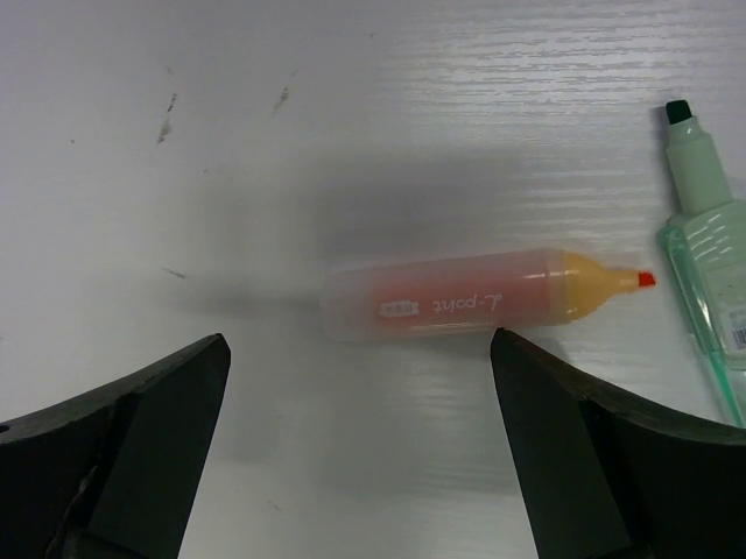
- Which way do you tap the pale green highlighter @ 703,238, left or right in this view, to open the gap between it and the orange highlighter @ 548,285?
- right
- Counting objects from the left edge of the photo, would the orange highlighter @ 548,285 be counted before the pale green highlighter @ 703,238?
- yes
